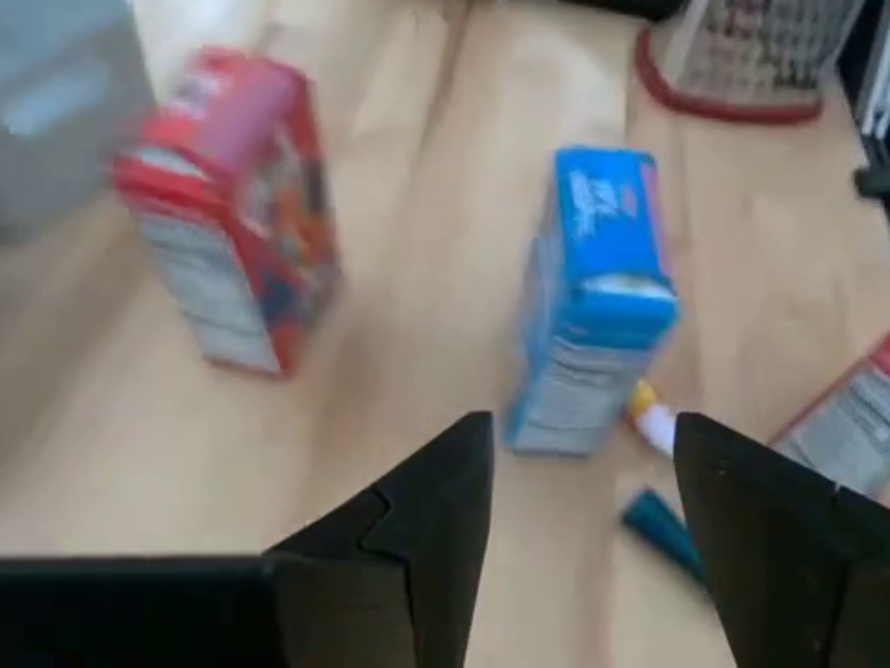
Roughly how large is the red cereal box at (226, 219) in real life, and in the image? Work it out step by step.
Real size ≈ 13.1 cm
Edges: (198, 52), (252, 370)
Size in the image = √((252 - 198)² + (370 - 52)²) = 323 px
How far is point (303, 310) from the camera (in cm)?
28.0
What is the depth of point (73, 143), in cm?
30.7
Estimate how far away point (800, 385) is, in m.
0.34
